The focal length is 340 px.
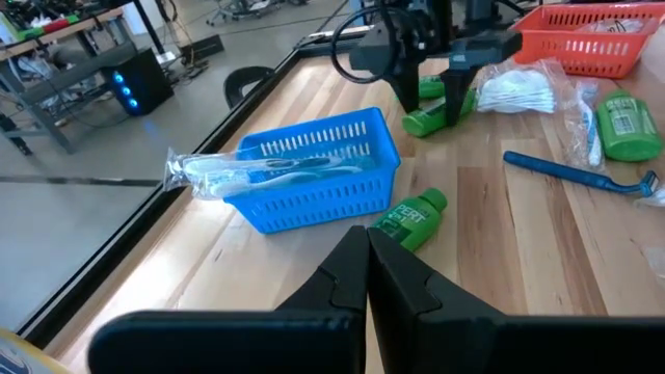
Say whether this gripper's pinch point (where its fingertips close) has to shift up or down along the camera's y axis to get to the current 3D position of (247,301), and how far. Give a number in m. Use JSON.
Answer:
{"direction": "down", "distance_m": 0.071}

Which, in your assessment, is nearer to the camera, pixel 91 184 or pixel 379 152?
pixel 379 152

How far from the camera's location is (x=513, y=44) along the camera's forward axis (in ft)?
1.001

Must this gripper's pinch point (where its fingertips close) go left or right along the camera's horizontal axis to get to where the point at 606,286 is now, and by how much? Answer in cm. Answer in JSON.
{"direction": "right", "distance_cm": 16.7}

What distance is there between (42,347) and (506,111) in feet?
1.674

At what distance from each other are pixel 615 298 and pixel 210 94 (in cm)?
343.7

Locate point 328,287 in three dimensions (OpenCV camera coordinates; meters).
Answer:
(-0.001, 0.019, 0.067)

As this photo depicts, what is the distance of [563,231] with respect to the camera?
0.840 ft

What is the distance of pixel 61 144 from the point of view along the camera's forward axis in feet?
9.245

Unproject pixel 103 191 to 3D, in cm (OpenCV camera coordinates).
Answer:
(-151.3, 1.3, 218.5)

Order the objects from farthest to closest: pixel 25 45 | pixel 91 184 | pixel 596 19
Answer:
pixel 25 45, pixel 91 184, pixel 596 19

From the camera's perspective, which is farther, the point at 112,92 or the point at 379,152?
the point at 112,92

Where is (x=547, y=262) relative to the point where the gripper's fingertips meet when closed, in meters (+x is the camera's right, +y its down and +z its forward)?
(0.142, 0.033, 0.130)

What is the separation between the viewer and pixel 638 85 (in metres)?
0.386

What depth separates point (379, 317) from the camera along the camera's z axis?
3.29 inches

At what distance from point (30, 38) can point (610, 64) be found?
143.14 inches

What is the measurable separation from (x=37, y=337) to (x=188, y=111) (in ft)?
9.819

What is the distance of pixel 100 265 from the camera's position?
32.7 centimetres

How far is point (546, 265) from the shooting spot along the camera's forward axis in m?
0.237

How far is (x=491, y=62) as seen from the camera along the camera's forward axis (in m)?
0.296

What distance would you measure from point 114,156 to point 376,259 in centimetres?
302.1

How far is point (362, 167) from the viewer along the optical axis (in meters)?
0.361

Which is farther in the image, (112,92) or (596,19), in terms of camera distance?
(112,92)

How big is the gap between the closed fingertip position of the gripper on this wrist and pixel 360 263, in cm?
3.1

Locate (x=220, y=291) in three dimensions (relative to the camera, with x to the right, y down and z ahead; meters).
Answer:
(-0.096, 0.086, 0.283)

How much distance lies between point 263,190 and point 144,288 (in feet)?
0.473

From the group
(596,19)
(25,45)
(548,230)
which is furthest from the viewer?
(25,45)
